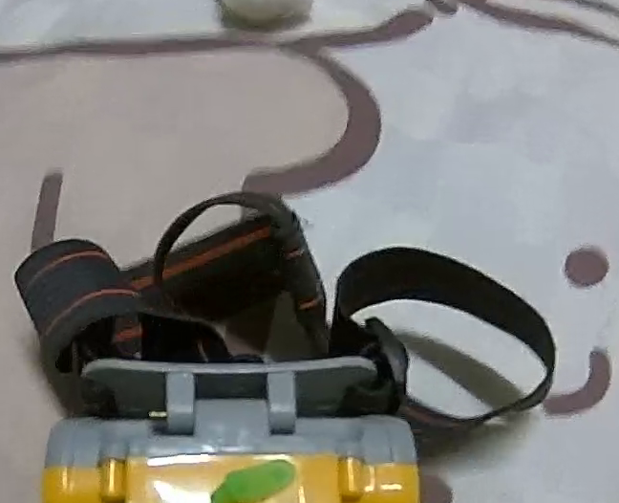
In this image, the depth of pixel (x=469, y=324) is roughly 20 cm.
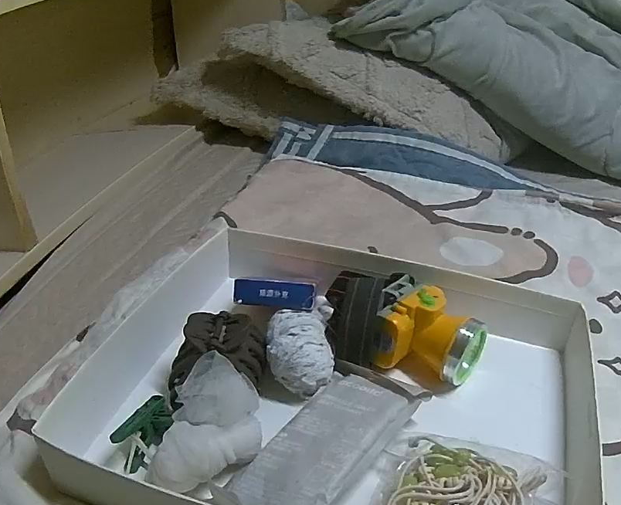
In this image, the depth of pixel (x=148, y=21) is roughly 107 cm.
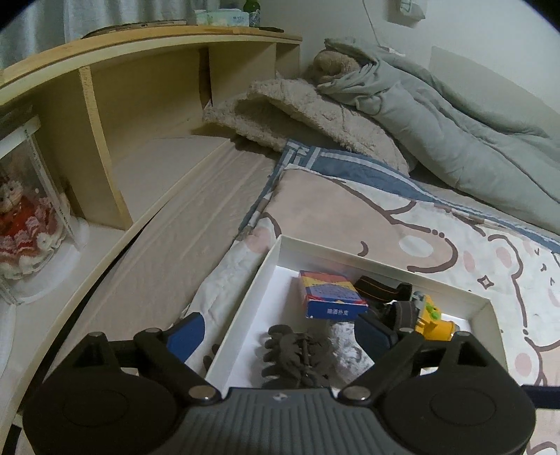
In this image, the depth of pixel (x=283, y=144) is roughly 55 cm.
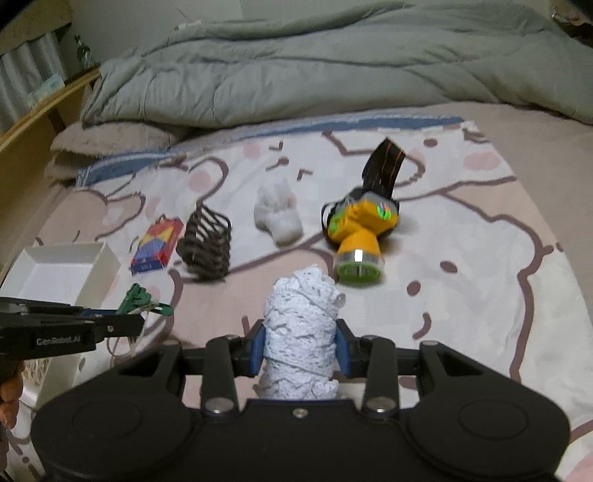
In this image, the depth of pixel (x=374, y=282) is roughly 27 cm.
